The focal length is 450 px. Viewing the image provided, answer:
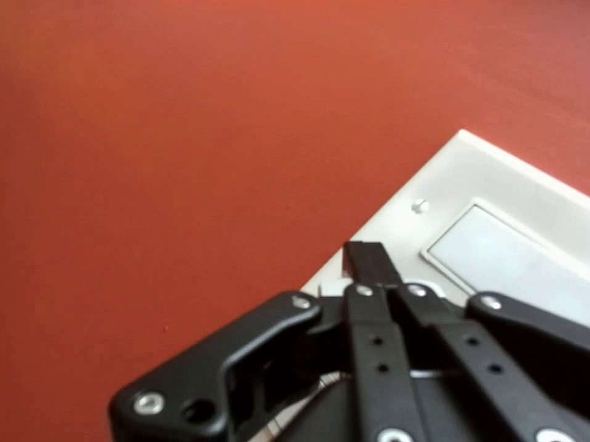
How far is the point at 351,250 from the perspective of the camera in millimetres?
159

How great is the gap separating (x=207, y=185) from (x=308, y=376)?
15.6 centimetres

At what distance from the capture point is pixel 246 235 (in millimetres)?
229

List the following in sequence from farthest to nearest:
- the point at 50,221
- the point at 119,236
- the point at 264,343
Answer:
1. the point at 50,221
2. the point at 119,236
3. the point at 264,343

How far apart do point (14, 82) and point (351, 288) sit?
43.0 cm

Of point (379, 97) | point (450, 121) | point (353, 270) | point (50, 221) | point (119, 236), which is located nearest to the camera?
point (353, 270)

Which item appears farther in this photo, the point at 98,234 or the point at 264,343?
the point at 98,234

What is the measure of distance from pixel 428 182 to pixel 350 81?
3.21 inches

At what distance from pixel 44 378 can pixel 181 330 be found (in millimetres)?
88

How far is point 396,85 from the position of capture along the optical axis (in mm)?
232

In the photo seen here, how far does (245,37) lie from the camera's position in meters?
0.302

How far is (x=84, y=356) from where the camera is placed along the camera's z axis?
0.237 metres

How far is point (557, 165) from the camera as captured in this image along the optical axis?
0.182 meters

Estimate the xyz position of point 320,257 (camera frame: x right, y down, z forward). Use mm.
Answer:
(12, 17, 206)

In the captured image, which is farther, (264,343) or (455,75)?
(455,75)

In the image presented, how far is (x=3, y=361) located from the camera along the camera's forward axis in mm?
257

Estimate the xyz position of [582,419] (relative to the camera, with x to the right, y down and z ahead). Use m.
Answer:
(0.048, 0.033, 0.076)

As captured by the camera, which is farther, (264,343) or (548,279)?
(548,279)

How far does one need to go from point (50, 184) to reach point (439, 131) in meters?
0.266

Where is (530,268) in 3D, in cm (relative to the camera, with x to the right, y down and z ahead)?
(8.3, 1.7, 16.2)

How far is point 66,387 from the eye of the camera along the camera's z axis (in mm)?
232

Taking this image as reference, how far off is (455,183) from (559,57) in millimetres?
75

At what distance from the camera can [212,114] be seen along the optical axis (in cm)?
28.2
